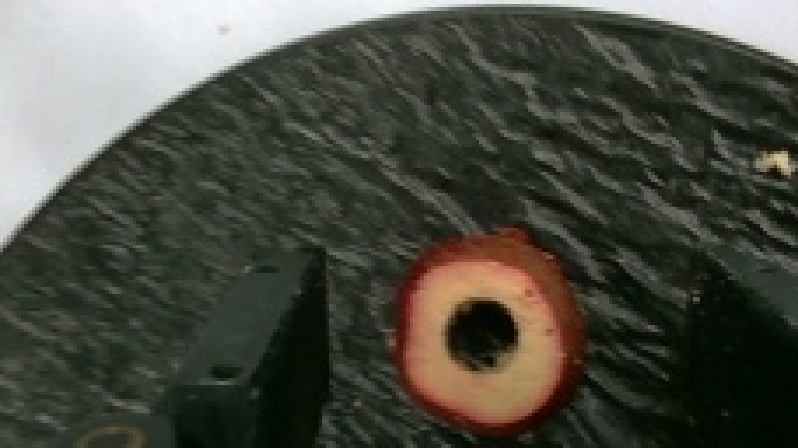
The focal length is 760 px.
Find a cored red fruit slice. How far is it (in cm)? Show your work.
Location: (491, 334)
Edges: (471, 240), (505, 433)
Span in pixels = √((505 − 471)² + (433 − 240)²) = 196 px
Real span ≈ 2.8 cm
Depth = focal length × real span / span in pixels = 760 × 2.8 / 196 = 10.9 cm
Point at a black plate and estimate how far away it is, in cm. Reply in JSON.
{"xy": [225, 180], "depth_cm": 13.3}
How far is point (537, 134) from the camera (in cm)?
12.7
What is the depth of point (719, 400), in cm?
9.1
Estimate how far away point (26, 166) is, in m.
0.16
